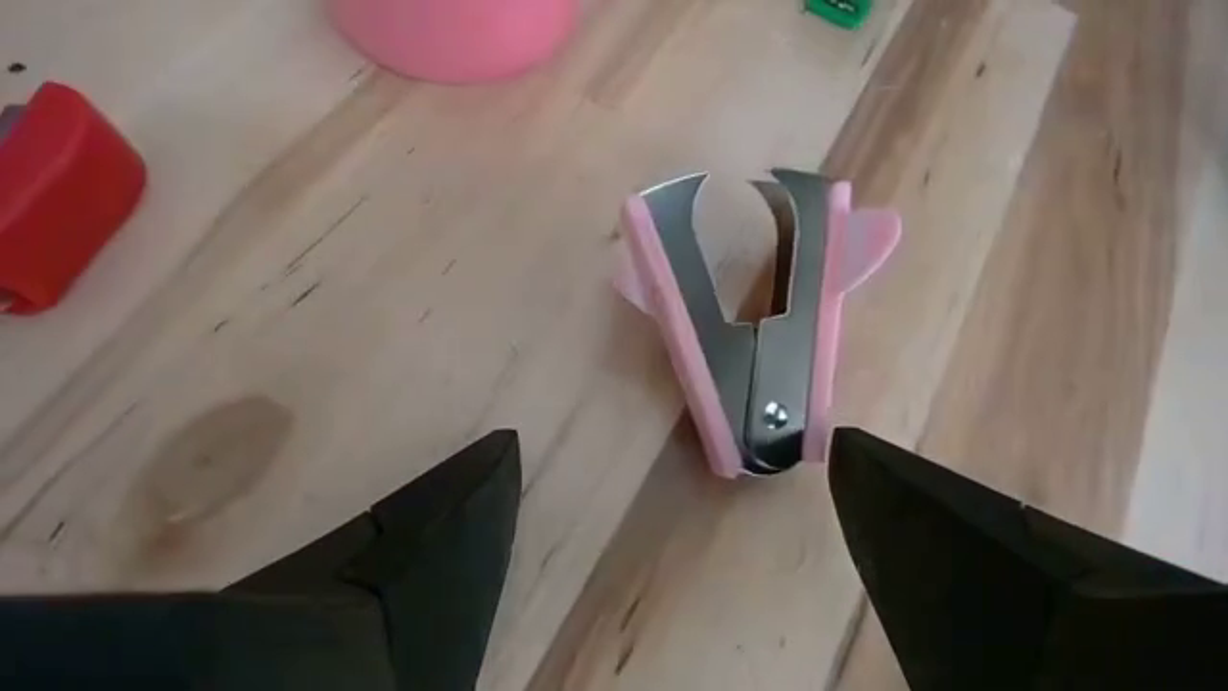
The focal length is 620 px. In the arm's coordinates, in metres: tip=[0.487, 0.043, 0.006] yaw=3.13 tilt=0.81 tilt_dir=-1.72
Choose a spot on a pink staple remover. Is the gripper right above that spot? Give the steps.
Pink staple remover: pixel (756, 329)
Going straight down, the gripper lands at: (669, 465)
Gap right in the picture ≈ 0.014 m
Gap up in the picture ≈ 0.022 m
Picture right, in the arm's axes = (cos(yaw), sin(yaw)) = (cos(3.13), sin(3.13)) = (-1.000, 0.012)
Picture up, in the arm's axes = (-sin(yaw), cos(yaw)) = (-0.012, -1.000)
Move = gap right × picture right + gap up × picture up = 0.014 × (-1.000, 0.012) + 0.022 × (-0.012, -1.000) = (-0.014, -0.022) m
Target = tip + move = (0.487, 0.043) + (-0.014, -0.022) = (0.473, 0.021) m
Length of the move = √((-0.014)² + (-0.022)²) = 0.026 m
Lined up (within 0.02 m)? 0.026 ≥ 0.02, so no
